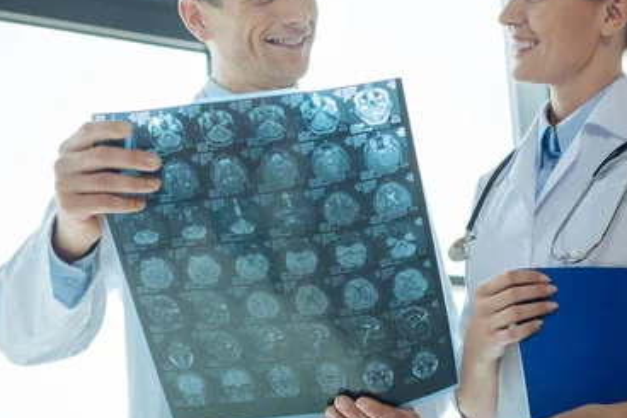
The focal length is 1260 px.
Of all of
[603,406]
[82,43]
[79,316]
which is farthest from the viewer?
[82,43]

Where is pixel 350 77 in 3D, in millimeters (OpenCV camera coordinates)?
(100, -358, 3438)

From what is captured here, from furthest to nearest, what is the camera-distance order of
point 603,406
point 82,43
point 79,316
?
point 82,43
point 79,316
point 603,406

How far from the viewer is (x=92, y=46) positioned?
3.03 m

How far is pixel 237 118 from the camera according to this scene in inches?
52.9

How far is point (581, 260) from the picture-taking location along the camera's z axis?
54.7 inches

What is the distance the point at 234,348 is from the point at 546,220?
40cm

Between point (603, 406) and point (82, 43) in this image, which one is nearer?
point (603, 406)

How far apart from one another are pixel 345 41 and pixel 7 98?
1023 mm

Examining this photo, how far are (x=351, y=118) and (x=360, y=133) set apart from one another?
2cm

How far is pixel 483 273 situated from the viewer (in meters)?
1.54

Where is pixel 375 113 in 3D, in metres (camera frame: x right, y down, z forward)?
(0.06, -0.10, 1.30)

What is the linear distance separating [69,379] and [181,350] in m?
1.45

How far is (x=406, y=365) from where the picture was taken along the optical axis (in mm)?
1359

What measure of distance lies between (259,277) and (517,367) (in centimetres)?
32

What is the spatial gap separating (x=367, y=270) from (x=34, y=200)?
1668 millimetres

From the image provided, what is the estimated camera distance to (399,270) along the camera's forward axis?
4.36 ft

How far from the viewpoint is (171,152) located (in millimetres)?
1356

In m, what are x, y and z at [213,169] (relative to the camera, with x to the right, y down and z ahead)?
(-0.11, -0.04, 1.35)

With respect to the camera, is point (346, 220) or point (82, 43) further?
point (82, 43)

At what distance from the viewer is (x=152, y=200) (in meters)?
1.37

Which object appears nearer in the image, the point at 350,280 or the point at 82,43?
the point at 350,280

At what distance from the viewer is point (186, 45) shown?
10.4 feet
